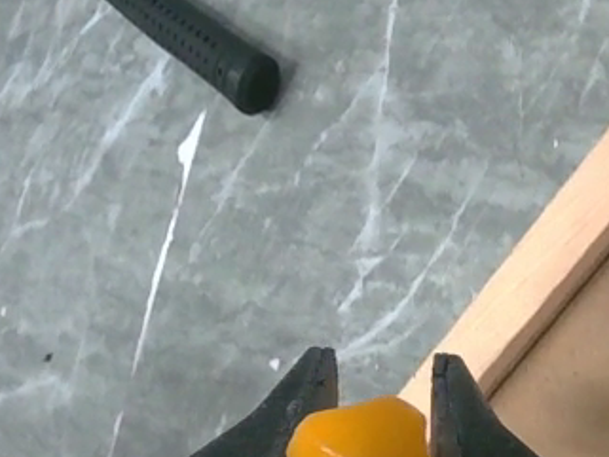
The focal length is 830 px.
Question: Estimate the camera's range to the spot at pixel (579, 342).
Answer: Approximately 18.4 cm.

Question: Estimate the camera's range to the spot at pixel (236, 29).
Answer: Approximately 30.1 cm.

Question: Estimate the camera's range to the spot at pixel (118, 57).
Answer: Approximately 35.0 cm.

Question: Estimate the camera's range to the spot at pixel (405, 304).
Answer: Approximately 23.0 cm.

Question: Estimate the camera's range to the spot at pixel (575, 245).
Answer: Approximately 17.8 cm.

